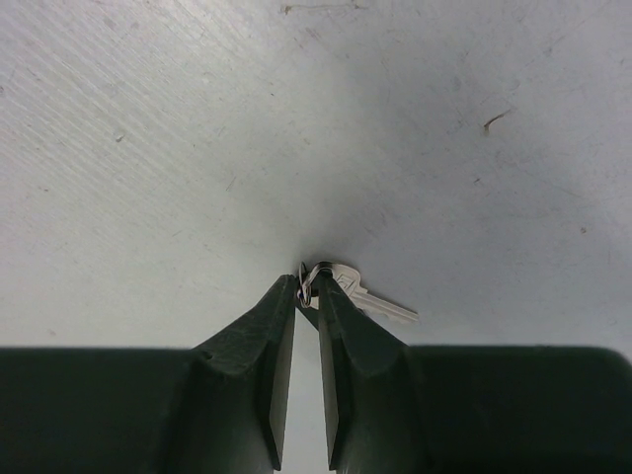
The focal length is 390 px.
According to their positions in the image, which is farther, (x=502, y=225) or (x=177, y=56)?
(x=502, y=225)

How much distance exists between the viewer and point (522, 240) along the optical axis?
0.451 feet

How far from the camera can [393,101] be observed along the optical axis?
11.2 cm

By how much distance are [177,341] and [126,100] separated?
4.73 inches

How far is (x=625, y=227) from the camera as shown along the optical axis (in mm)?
130

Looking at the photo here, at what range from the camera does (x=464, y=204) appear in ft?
0.429

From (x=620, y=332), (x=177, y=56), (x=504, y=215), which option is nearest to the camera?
(x=177, y=56)

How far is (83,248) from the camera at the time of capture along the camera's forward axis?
0.522 ft

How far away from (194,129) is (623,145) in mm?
130

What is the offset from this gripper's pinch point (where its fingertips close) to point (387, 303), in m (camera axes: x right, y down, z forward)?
(0.033, 0.009, 0.012)

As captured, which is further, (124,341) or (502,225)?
(124,341)

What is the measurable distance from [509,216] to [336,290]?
6.5cm

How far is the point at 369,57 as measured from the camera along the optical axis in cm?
10.5

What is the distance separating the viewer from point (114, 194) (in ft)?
0.462

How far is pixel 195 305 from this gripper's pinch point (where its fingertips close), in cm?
5.8

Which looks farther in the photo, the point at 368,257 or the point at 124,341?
the point at 124,341

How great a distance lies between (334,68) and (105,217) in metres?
0.103

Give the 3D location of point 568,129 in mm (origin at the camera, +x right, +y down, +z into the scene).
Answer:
(74, -31, 112)

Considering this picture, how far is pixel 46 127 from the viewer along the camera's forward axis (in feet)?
0.415

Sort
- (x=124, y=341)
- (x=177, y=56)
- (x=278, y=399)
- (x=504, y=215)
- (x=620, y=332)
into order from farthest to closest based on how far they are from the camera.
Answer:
(x=124, y=341), (x=620, y=332), (x=504, y=215), (x=177, y=56), (x=278, y=399)

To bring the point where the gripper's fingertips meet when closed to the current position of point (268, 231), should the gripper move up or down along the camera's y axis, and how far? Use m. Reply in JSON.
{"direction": "up", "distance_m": 0.020}

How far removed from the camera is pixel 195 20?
103 mm

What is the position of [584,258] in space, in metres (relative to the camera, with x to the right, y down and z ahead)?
(0.098, 0.008, 0.140)

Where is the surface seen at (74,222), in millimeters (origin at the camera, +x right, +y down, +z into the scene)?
(-94, -5, 151)

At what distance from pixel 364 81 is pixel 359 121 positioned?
0.012 meters

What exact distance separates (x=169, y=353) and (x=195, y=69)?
0.100 metres

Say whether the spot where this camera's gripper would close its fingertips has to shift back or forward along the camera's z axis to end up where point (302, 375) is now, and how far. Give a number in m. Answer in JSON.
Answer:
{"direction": "forward", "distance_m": 0.054}
